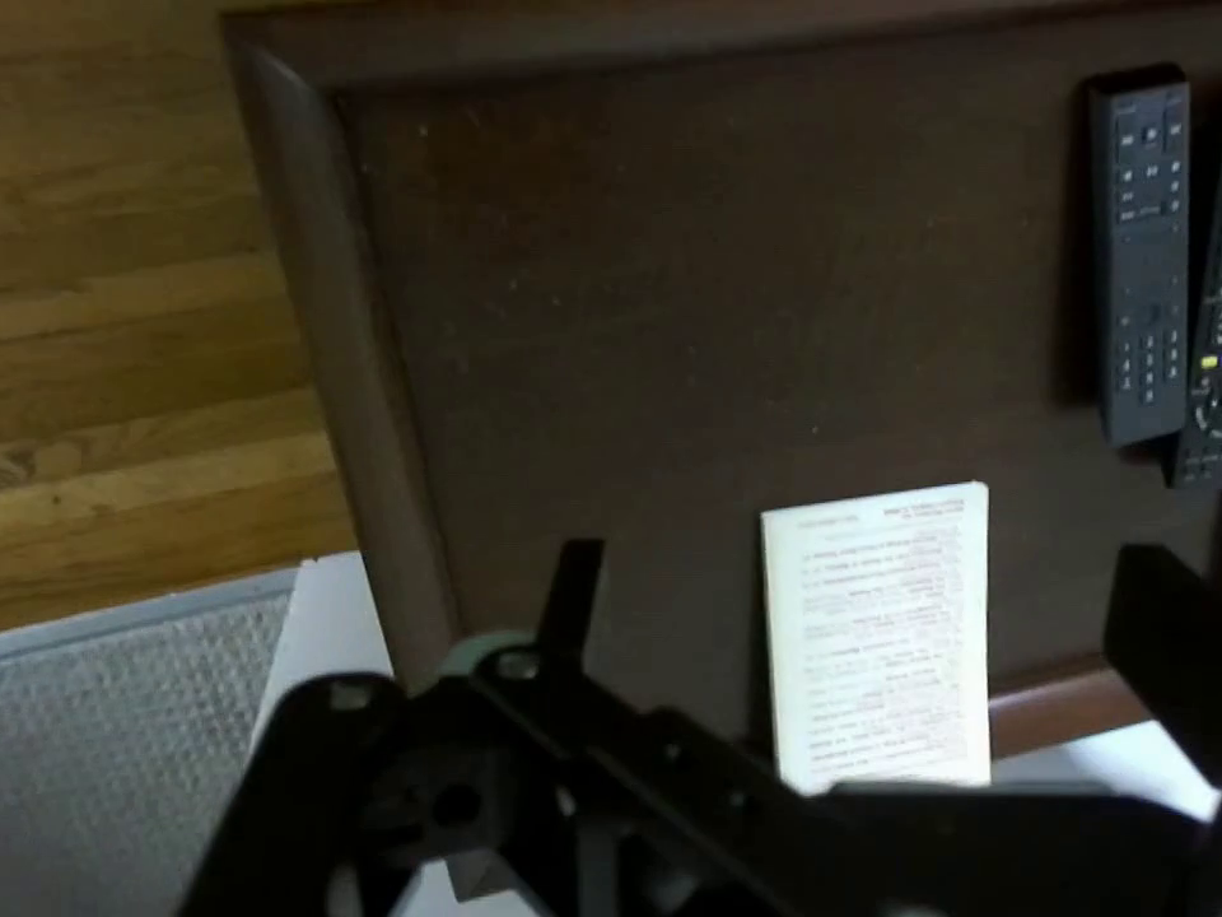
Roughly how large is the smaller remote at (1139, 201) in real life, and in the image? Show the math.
Real span: about 17.6 cm
Endpoints: (1139, 71), (1139, 441)
Span in the image = 441 - 71 = 370 px
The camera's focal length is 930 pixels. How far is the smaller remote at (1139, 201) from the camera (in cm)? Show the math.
Depth = focal length * real span / span in the image = 930 * 17.6 / 370 = 44.2 cm
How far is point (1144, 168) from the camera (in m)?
0.43
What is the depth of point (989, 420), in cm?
48.7
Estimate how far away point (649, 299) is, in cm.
42.2
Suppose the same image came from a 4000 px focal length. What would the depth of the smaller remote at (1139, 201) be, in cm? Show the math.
Depth = focal length * real span / span in the image = 4000 * 17.6 / 370 = 190.3 cm
